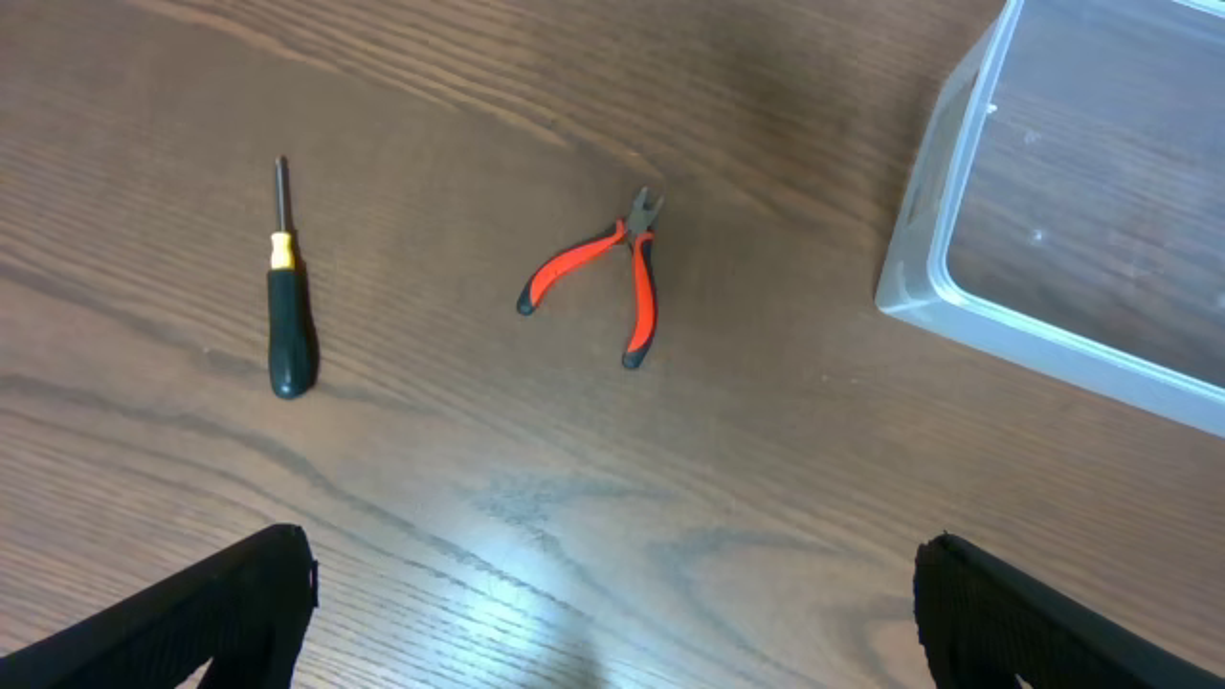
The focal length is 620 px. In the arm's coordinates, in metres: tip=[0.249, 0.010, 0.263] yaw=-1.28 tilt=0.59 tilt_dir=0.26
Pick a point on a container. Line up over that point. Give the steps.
Container: pixel (1057, 259)
Spot straight below the gripper: (604, 464)
Offset right in the image ≈ 0.280 m
Offset up in the image ≈ 0.127 m
Image right, in the arm's axes = (cos(yaw), sin(yaw)) = (cos(-1.28), sin(-1.28)) = (0.287, -0.958)
Image up, in the arm's axes = (-sin(yaw), cos(yaw)) = (0.958, 0.287)
Move = offset right * image right + offset up * image up = 0.280 * (0.287, -0.958) + 0.127 * (0.958, 0.287) = (0.202, -0.232) m
New position = tip + move = (0.249, 0.010) + (0.202, -0.232) = (0.451, -0.222) m
Distance to move = sqrt(0.202^2 + (-0.232)^2) = 0.308 m
Lined up before moving (within 0.02 m)? 0.308 >= 0.02, so no
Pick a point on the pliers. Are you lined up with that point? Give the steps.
Pliers: pixel (632, 230)
Spot straight below the gripper: (604, 464)
Offset right in the image ≈ 0.016 m
Offset up in the image ≈ 0.140 m
Image right, in the arm's axes = (cos(yaw), sin(yaw)) = (cos(-1.28), sin(-1.28)) = (0.287, -0.958)
Image up, in the arm's axes = (-sin(yaw), cos(yaw)) = (0.958, 0.287)
Move = offset right * image right + offset up * image up = 0.016 * (0.287, -0.958) + 0.140 * (0.958, 0.287) = (0.139, 0.025) m
New position = tip + move = (0.249, 0.010) + (0.139, 0.025) = (0.388, 0.035) m
Distance to move = sqrt(0.139^2 + 0.025^2) = 0.141 m
Lined up (within 0.02 m)? 0.141 >= 0.02, so no
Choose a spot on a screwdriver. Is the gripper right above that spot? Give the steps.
Screwdriver: pixel (291, 326)
Spot straight below the gripper: (604, 464)
Offset right in the image ≈ -0.183 m
Offset up in the image ≈ 0.079 m
Image right, in the arm's axes = (cos(yaw), sin(yaw)) = (cos(-1.28), sin(-1.28)) = (0.287, -0.958)
Image up, in the arm's axes = (-sin(yaw), cos(yaw)) = (0.958, 0.287)
Move = offset right * image right + offset up * image up = -0.183 * (0.287, -0.958) + 0.079 * (0.958, 0.287) = (0.023, 0.198) m
New position = tip + move = (0.249, 0.010) + (0.023, 0.198) = (0.272, 0.208) m
Distance to move = sqrt(0.023^2 + 0.198^2) = 0.199 m
Lined up (within 0.02 m)? 0.199 >= 0.02, so no
